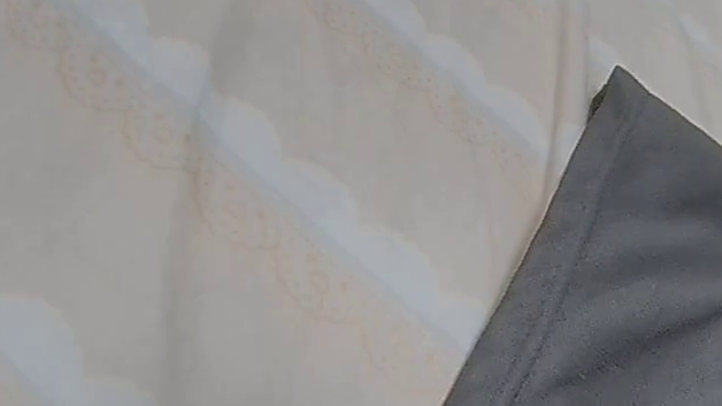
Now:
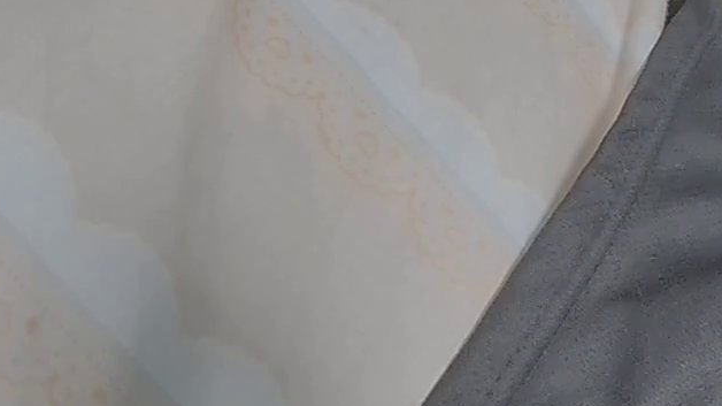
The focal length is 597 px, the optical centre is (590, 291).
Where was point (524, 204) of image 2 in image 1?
[466, 312]
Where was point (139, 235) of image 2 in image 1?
[137, 382]
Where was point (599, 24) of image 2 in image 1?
[525, 135]
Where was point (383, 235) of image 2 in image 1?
[341, 358]
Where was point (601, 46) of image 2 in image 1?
[528, 155]
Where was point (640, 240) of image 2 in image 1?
[578, 328]
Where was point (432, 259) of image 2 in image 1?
[386, 373]
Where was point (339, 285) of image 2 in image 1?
out of view
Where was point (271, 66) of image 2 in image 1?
[231, 227]
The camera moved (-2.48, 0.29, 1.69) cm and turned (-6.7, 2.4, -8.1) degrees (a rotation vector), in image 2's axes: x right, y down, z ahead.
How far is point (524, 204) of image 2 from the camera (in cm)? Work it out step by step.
Match in image 1: (466, 312)
Lens distortion: small
With the camera's turn undone = (466, 312) rotated by (6.7, -2.4, 8.1) degrees = (442, 222)
Shift in x = 442 - 524 = -82 px
Pixels from centre = 442 - 590 = -148 px
Depth = (focal length * move right - pixels from centre * move ahead) / shift = (597 * (-2.48) - (-148) * 1.69) / (-82) = (-1480.56 - (-250.12)) / (-82) = -1230.44 / (-82) = 15.0 cm
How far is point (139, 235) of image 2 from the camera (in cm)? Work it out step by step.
Match in image 1: (137, 382)
Lens distortion: too large to triangulate
Depth by eye ~ 9.3 cm
